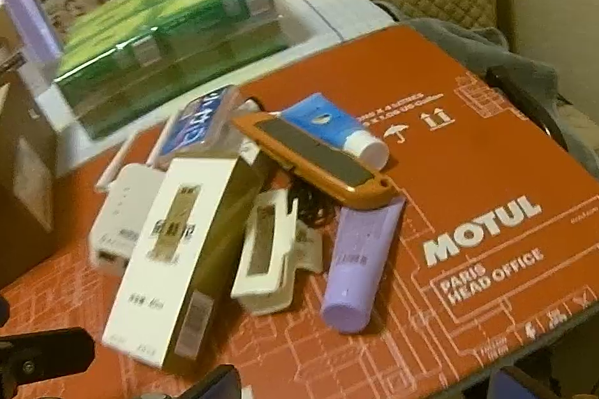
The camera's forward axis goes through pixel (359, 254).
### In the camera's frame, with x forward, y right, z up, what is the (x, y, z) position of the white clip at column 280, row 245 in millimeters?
[304, -56, 8]

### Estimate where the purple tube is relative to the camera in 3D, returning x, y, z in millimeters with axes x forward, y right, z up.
[302, -1, 14]

